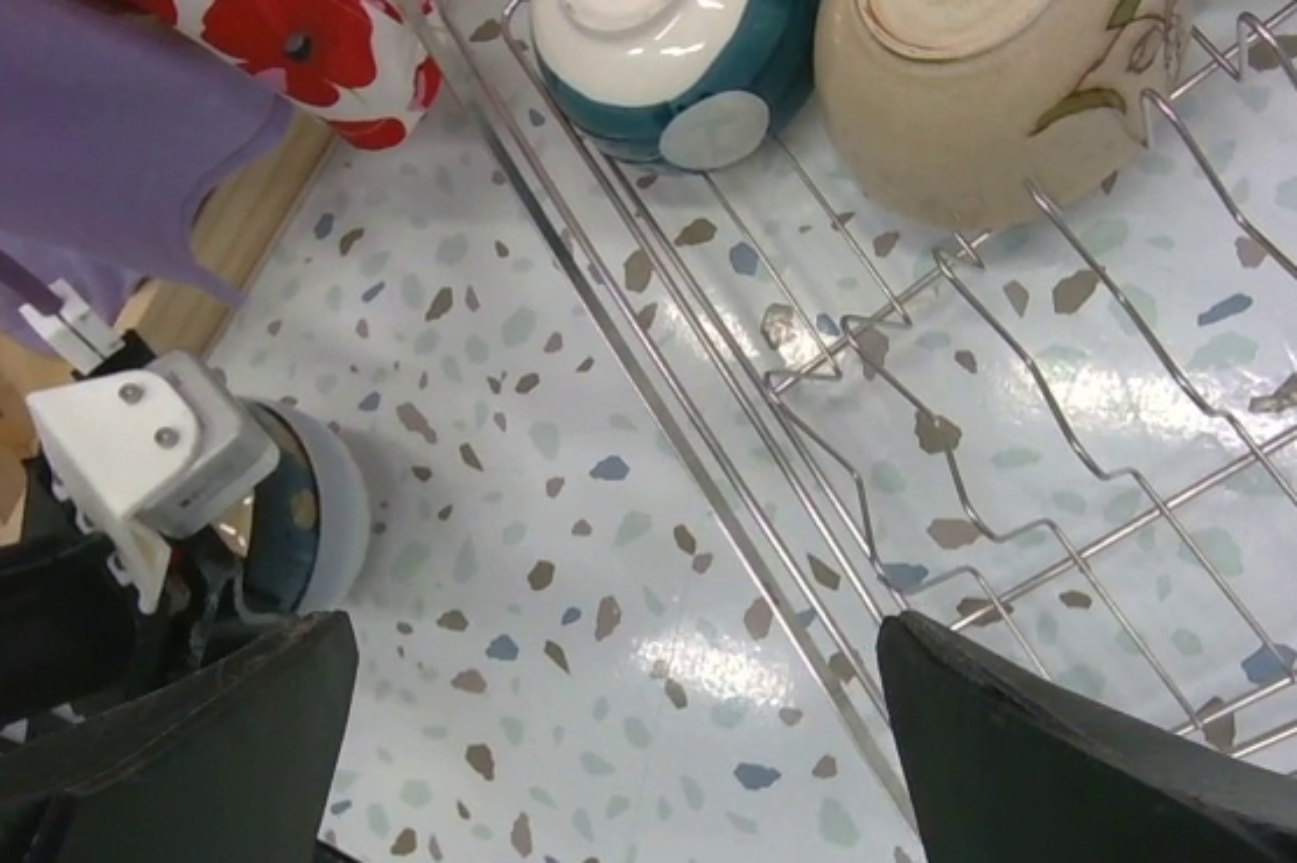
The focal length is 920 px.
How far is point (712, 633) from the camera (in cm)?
39.1
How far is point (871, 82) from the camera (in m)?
0.276
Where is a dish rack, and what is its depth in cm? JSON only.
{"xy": [1055, 432], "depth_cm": 32.8}
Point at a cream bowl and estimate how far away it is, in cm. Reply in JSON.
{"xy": [978, 71], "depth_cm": 25.6}
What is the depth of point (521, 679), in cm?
43.7
